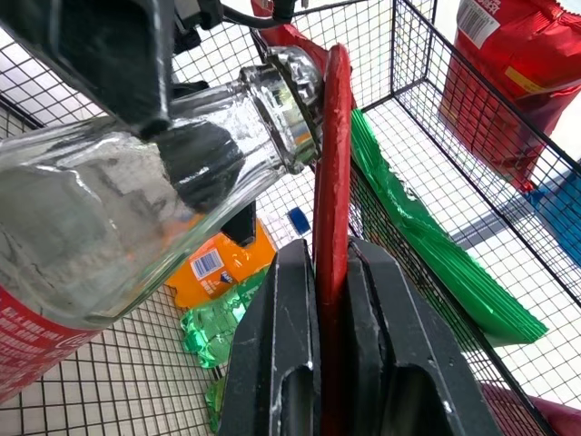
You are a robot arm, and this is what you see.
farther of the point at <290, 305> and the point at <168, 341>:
point at <168, 341>
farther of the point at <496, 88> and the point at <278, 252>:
point at <496, 88>
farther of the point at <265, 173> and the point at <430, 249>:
point at <430, 249>
